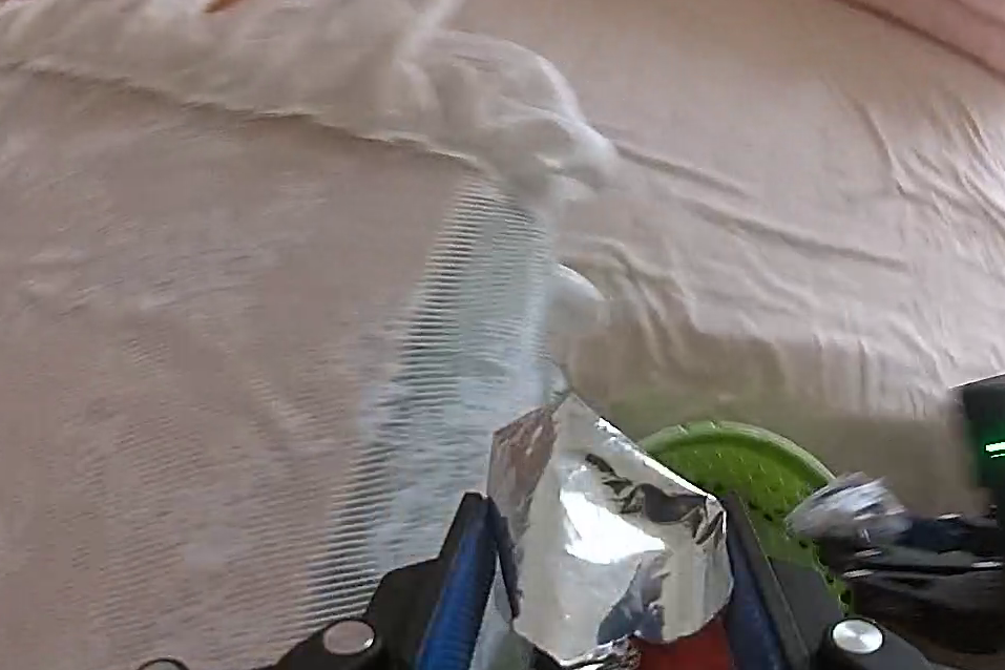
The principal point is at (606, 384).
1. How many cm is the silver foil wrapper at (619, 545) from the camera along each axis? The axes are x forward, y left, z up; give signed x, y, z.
(10.7, -0.4, -3.0)
